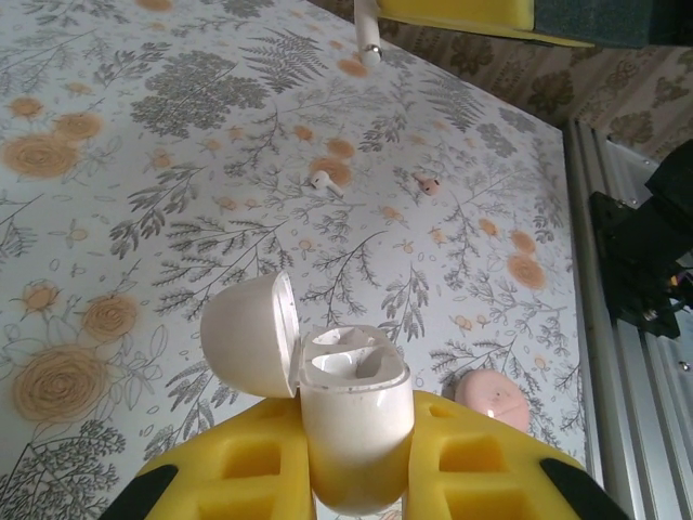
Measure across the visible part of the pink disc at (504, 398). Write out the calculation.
Real span ≈ 4.7 cm
Endpoints: (460, 379), (529, 410)
Span in pixels = √((529 - 460)² + (410 - 379)²) = 76 px
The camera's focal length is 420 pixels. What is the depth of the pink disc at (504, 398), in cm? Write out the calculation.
Depth = focal length · real span / span in pixels = 420 · 4.7 / 76 = 26.0 cm
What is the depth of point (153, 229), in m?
0.286
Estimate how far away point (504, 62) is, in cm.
64.7
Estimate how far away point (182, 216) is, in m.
0.301
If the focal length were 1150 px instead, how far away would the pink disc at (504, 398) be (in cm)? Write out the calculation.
Depth = focal length · real span / span in pixels = 1150 · 4.7 / 76 = 71.1 cm
